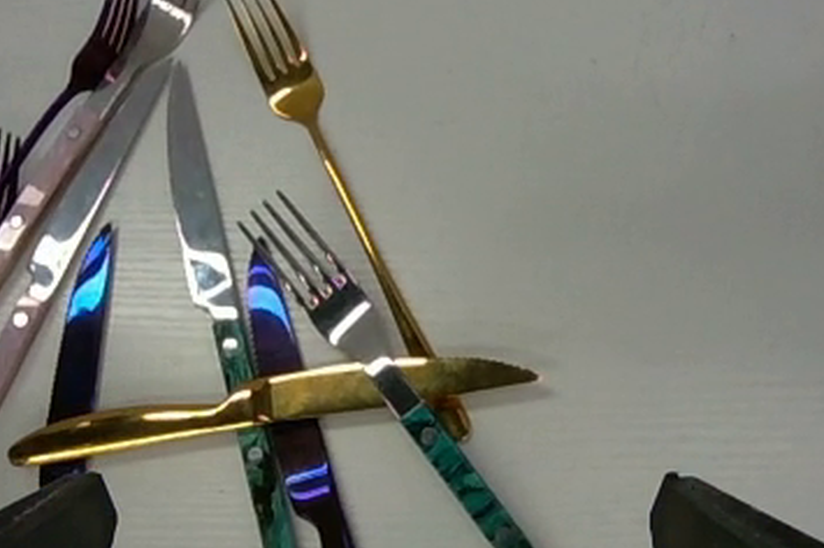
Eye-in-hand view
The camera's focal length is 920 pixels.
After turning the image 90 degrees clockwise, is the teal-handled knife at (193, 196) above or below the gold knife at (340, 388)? Above.
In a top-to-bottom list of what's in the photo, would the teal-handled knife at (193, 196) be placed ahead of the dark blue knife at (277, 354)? Yes.
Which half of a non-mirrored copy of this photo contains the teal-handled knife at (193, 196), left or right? Left.
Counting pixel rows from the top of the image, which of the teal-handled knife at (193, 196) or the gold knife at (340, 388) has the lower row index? The teal-handled knife.
